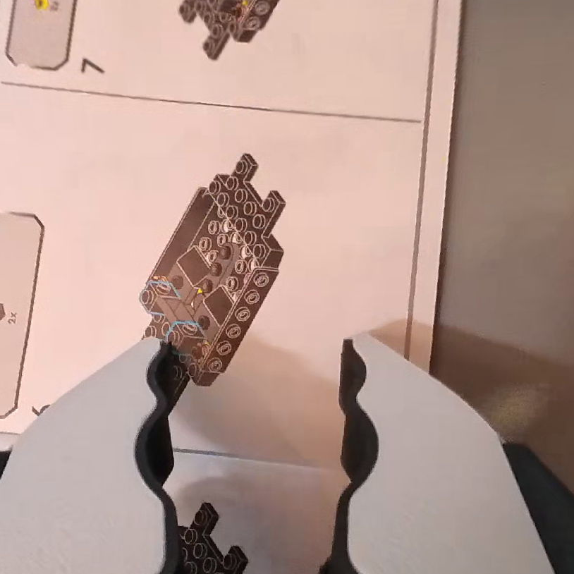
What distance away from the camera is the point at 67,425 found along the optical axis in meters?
0.09

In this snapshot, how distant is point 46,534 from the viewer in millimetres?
71

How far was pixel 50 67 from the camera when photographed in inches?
6.62

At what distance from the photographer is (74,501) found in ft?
0.25

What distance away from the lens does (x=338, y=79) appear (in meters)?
0.17

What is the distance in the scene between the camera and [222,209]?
0.521 feet

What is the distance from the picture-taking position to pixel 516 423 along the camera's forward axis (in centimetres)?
14.9

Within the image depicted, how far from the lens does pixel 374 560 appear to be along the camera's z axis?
0.07m
